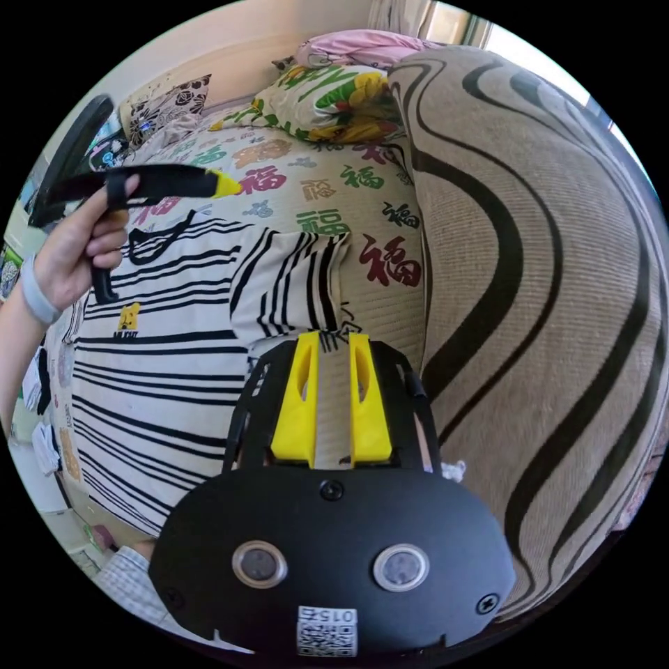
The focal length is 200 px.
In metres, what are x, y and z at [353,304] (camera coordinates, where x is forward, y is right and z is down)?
(0.277, 0.026, -0.052)

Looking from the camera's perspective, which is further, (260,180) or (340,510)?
(260,180)

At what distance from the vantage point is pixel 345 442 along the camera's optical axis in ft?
0.769

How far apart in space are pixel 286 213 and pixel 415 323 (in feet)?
0.970

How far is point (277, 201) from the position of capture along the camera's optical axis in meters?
0.317

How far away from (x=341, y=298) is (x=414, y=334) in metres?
0.119

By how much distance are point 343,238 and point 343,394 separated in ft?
0.801

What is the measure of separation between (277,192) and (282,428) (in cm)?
43.3

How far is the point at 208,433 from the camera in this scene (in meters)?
0.208

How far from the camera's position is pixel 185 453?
0.650 ft

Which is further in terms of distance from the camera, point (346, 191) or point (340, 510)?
point (346, 191)

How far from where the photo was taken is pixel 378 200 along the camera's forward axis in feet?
1.119

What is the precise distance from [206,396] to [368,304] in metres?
0.257

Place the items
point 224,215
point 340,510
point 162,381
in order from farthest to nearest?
point 224,215
point 162,381
point 340,510

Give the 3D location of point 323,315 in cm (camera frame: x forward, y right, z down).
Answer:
(26.5, -1.6, -3.4)

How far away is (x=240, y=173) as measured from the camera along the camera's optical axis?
0.343m

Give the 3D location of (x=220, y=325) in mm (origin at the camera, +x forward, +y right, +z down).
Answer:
(241, -156, -20)

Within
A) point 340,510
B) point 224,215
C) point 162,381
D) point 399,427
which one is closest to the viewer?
point 340,510

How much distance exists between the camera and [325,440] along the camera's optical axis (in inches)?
9.17

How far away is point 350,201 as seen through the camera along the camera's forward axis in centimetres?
33.3

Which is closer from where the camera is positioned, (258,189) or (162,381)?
(162,381)

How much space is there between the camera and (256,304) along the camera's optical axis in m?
0.257

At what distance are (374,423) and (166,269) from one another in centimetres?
39.6
